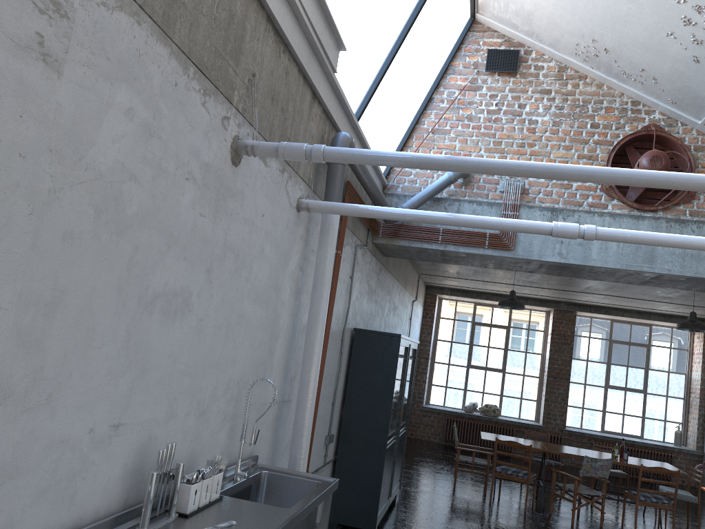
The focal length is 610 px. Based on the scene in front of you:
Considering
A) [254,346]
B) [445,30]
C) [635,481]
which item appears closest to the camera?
[254,346]

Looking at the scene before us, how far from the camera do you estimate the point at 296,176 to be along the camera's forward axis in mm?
4598

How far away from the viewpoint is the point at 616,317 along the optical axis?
15225mm

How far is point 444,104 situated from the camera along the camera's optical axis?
8.05 m

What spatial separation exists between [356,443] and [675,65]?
5.41 meters

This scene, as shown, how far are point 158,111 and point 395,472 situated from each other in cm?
673

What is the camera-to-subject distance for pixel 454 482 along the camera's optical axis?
10170 millimetres

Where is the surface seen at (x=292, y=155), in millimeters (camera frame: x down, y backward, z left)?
(-605, -3386, 330)

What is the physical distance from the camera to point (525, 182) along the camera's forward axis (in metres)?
7.68

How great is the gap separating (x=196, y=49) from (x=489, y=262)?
582 centimetres

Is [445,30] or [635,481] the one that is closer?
[445,30]

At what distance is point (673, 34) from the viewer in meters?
6.12

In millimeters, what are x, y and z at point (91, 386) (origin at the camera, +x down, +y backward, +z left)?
(482, -2421, 1033)

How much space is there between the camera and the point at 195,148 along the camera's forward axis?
9.94ft

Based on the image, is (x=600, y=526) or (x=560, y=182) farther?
(x=600, y=526)

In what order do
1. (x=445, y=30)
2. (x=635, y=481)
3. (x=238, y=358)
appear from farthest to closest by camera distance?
(x=635, y=481) > (x=445, y=30) > (x=238, y=358)

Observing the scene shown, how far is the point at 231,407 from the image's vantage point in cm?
387

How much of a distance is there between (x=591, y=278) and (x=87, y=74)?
24.1 feet

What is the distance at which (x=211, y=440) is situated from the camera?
142 inches

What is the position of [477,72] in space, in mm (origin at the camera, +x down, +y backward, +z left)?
(-2520, -8025, -1642)

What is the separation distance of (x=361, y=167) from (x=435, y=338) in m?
11.4

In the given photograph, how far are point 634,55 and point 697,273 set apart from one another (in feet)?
8.47

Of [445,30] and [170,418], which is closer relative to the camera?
[170,418]
